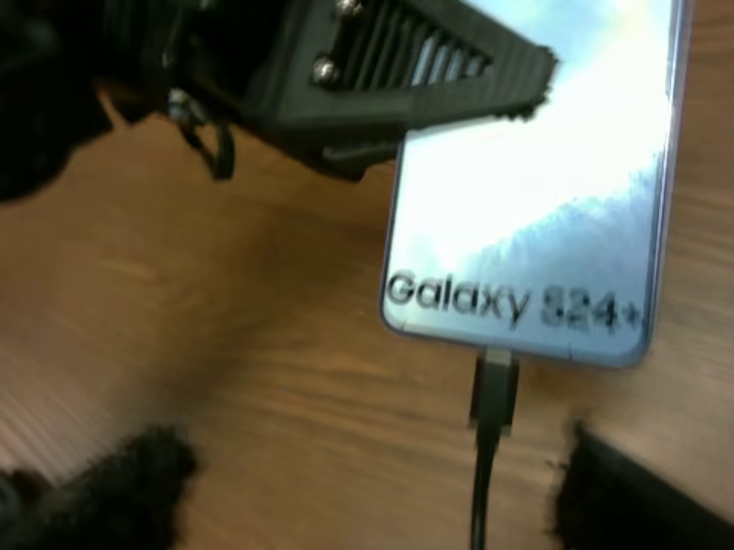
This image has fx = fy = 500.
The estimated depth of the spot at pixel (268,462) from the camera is 33.8 centimeters.
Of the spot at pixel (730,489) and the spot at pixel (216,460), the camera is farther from the spot at pixel (216,460).
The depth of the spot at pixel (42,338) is 49.3 centimeters.
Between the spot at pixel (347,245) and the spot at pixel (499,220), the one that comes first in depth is the spot at pixel (499,220).
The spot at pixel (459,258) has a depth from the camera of 14.2 centimeters.
